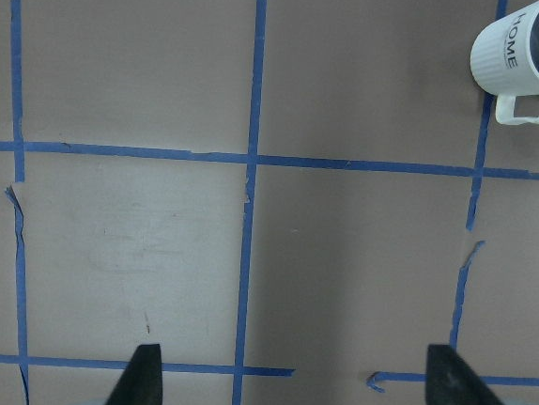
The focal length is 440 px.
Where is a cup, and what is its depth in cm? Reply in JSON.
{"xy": [512, 60], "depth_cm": 37.2}
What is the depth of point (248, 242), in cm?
47.0
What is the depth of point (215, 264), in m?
0.47
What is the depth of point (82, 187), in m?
0.46
